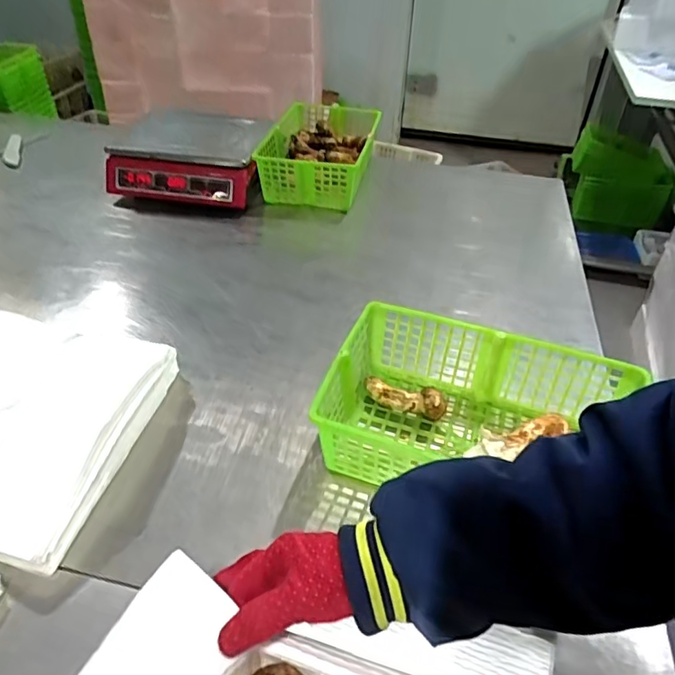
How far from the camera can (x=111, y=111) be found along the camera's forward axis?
2.03m

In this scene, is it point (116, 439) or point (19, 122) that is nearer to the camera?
point (116, 439)

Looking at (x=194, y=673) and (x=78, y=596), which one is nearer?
(x=194, y=673)

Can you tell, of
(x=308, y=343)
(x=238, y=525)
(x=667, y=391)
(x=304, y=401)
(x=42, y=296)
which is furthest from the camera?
(x=42, y=296)

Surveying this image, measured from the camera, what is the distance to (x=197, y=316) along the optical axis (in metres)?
0.83

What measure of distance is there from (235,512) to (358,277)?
0.44 metres

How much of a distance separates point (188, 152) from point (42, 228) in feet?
1.00

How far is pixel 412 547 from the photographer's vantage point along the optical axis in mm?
337

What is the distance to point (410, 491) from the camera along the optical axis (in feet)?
1.19

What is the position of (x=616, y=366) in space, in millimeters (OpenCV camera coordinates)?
(324, 33, 638)

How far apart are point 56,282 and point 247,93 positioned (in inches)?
53.97

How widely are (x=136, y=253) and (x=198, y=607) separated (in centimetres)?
72.2

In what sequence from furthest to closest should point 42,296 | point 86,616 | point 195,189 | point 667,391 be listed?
point 195,189
point 42,296
point 86,616
point 667,391

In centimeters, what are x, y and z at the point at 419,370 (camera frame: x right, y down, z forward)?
(11.0, 4.5, 73.4)

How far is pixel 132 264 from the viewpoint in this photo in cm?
94.3

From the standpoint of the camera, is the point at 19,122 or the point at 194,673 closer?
the point at 194,673

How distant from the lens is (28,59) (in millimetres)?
1431

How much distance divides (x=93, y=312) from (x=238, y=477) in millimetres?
370

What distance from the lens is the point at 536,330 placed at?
2.817 feet

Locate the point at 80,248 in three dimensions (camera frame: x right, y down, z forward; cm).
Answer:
(-46.2, -16.0, 97.4)

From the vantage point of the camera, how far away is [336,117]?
4.085 feet

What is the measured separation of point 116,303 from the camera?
0.84 m

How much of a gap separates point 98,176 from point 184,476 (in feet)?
2.60
